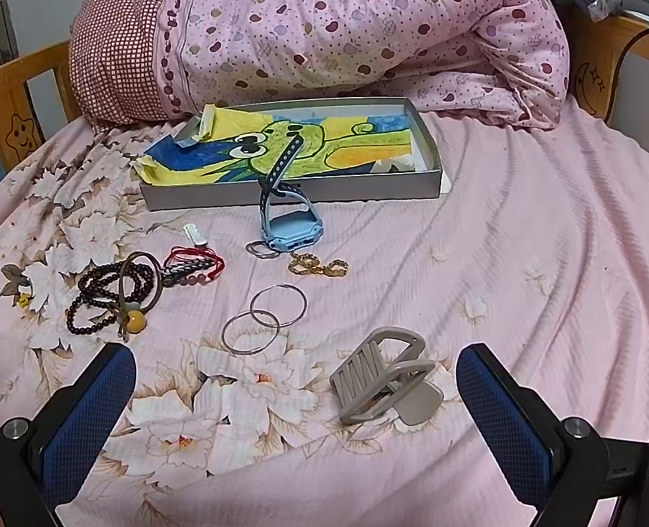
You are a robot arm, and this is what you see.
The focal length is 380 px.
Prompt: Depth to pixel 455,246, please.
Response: approx. 32.7 cm

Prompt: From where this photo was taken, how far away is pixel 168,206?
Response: approx. 42.2 cm

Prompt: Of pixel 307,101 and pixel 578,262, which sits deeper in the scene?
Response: pixel 307,101

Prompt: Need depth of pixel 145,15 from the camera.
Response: approx. 52.2 cm

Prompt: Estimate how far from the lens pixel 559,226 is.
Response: approx. 32.4 cm

